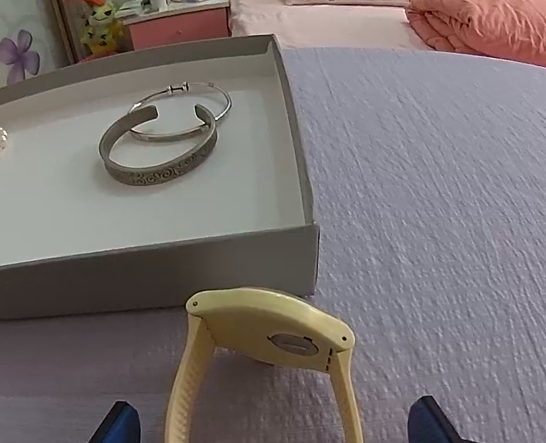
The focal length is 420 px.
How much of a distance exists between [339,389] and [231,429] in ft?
0.129

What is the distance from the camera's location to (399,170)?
0.208 m

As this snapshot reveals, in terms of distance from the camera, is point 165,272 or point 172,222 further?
point 172,222

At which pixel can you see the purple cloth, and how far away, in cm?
[513, 262], 16.0 cm

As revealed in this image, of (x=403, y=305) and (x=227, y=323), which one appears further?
(x=403, y=305)

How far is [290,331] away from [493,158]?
0.180 m

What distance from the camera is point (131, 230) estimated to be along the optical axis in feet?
0.594

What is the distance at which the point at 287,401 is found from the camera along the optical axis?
12.2 cm

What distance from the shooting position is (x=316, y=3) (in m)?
1.525

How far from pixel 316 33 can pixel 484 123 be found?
115.5 cm

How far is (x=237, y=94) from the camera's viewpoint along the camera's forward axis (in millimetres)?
268

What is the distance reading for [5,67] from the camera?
1320 mm

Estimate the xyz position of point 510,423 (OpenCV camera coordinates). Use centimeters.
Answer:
(8.0, 6.3, 10.9)

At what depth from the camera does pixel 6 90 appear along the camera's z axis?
10.98 inches

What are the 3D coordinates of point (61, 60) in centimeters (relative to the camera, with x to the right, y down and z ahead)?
(-107.1, -87.8, 184.2)

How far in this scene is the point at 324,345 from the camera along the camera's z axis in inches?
4.08

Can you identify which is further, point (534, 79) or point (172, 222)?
point (534, 79)

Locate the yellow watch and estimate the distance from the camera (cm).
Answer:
(266, 431), 11.5 cm

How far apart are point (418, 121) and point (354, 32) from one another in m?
1.185
